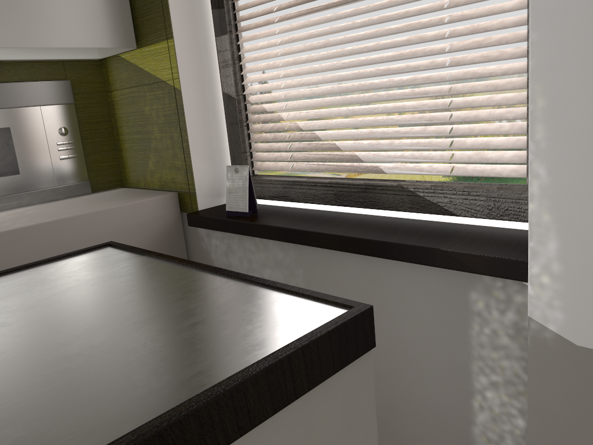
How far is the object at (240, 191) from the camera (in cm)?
176.0
